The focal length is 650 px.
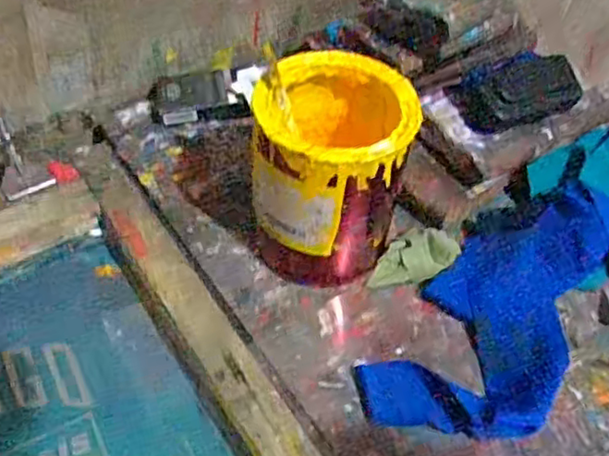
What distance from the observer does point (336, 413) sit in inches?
16.89

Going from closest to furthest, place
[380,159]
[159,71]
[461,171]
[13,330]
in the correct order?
[380,159]
[13,330]
[461,171]
[159,71]

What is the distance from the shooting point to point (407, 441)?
0.418 metres

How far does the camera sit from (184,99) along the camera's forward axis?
58.8cm

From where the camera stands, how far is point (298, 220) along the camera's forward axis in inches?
17.63

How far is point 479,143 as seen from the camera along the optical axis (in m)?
0.525

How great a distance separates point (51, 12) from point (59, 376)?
285 mm

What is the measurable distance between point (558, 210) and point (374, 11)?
8.93 inches

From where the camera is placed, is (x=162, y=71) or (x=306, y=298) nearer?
(x=306, y=298)

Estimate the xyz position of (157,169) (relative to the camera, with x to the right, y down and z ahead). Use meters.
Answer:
(-0.123, -0.049, 0.551)

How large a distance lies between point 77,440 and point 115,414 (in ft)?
0.087

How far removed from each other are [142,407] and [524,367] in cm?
25.8

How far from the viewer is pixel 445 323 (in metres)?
0.473

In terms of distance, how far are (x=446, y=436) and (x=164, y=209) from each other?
0.275 meters

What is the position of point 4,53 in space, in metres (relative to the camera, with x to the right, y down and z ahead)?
(-0.235, -0.137, 0.515)

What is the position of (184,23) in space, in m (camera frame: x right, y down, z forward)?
(-0.108, -0.184, 0.588)

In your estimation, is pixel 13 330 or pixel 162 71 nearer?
pixel 13 330

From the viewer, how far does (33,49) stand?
1.727ft

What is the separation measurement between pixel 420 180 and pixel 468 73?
0.112 meters

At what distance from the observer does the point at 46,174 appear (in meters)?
0.494

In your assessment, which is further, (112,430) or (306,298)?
(306,298)

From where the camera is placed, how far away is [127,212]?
0.474 metres

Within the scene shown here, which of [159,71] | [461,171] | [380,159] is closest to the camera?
[380,159]
